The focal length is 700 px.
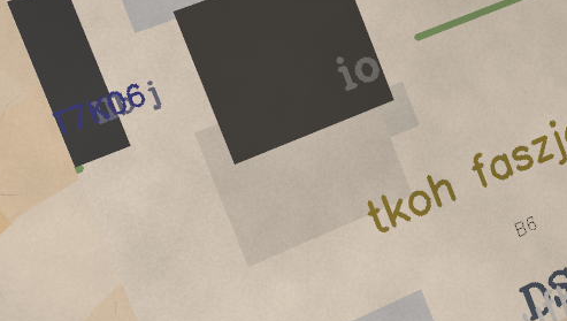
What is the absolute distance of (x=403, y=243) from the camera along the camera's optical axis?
8.67 inches

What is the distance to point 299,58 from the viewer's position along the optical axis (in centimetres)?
21.6

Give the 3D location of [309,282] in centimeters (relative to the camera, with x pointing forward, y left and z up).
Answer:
(21.3, -0.8, -3.7)

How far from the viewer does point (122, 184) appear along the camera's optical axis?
20.1 cm

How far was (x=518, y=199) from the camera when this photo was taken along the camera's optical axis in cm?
23.0

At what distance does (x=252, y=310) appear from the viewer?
0.208 m

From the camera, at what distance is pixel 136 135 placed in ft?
0.667

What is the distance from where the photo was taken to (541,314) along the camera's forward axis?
0.230m

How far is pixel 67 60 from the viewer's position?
20.0cm

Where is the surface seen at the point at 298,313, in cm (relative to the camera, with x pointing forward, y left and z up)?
(21.1, -0.4, -4.7)

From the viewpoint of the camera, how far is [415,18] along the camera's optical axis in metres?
0.225
